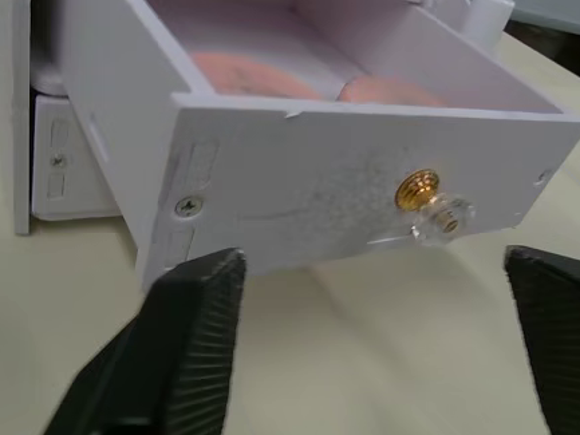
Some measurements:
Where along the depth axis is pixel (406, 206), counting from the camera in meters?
Around 0.16 m

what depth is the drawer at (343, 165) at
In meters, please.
Around 0.14 m

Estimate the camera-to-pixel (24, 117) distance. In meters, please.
Around 0.18 m

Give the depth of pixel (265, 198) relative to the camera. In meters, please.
Around 0.13 m

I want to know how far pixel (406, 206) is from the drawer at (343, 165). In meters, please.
Around 0.03 m

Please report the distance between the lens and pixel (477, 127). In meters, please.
Around 0.16 m

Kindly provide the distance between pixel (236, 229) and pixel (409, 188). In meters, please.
Around 0.06 m

